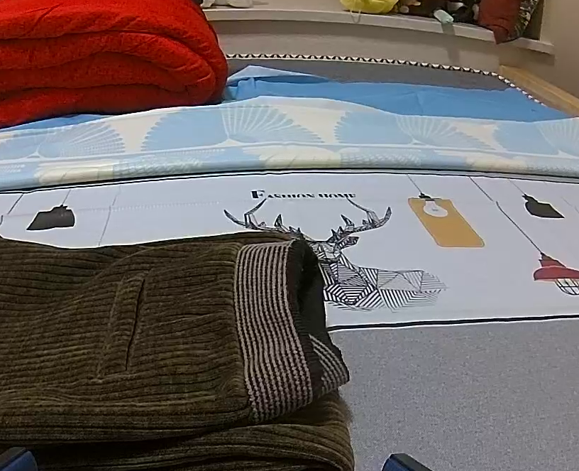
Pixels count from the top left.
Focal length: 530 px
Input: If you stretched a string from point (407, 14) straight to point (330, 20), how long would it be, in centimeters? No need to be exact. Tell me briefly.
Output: In the real scene, point (407, 14) and point (330, 20) are separated by 25 centimeters, point to point.
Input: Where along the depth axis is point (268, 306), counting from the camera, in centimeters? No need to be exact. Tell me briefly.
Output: Point (268, 306) is at a depth of 32 centimeters.
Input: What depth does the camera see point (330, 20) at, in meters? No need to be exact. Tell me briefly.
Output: Point (330, 20) appears at a camera distance of 1.37 meters.
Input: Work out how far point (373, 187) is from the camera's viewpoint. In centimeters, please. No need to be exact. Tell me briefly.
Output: From the lens, point (373, 187) is about 67 centimeters away.
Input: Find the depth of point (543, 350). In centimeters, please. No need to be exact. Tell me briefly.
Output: Point (543, 350) has a depth from the camera of 41 centimeters.
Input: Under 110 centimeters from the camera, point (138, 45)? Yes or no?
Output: yes
